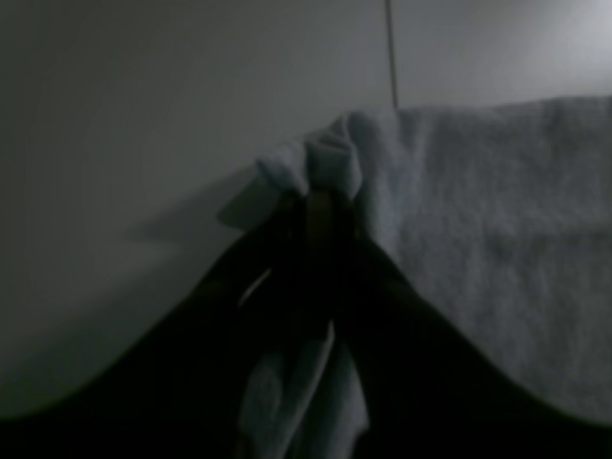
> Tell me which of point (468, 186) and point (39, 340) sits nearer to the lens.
Point (39, 340) is nearer the lens.
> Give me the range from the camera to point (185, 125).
I'd estimate 106 millimeters.
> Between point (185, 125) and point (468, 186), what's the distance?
Straight line: 98 millimeters.
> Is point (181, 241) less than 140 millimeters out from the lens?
Yep
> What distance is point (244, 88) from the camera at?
Its depth is about 109 millimeters.
